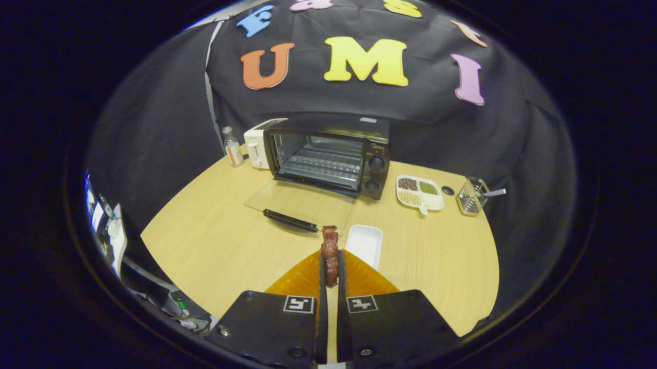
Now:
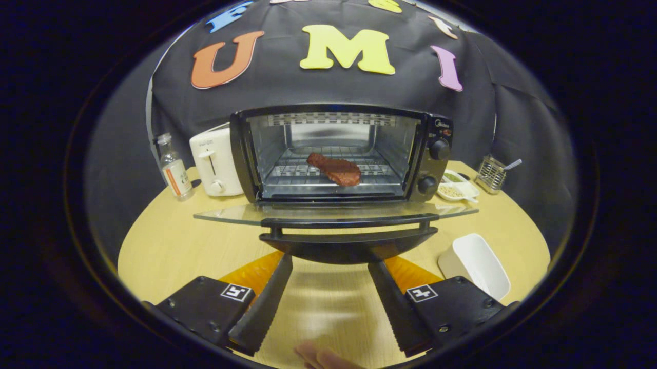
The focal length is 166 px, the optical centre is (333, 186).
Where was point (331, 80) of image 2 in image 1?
[350, 91]
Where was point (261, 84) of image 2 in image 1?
[297, 91]
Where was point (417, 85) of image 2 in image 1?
[430, 97]
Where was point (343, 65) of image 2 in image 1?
[359, 78]
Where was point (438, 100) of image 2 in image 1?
[451, 113]
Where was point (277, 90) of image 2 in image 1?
[309, 97]
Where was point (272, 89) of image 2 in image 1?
[305, 96]
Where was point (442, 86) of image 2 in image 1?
[458, 99]
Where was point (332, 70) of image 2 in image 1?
[350, 82]
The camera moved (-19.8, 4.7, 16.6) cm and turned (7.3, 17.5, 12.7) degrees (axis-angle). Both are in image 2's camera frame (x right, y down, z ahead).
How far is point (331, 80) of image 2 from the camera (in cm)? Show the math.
Match in image 1: (350, 91)
Lens distortion: too large to triangulate
Estimated depth ≈ 44.6 cm
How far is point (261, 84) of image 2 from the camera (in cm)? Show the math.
Match in image 1: (297, 91)
Lens distortion: too large to triangulate
Estimated depth ≈ 41.0 cm
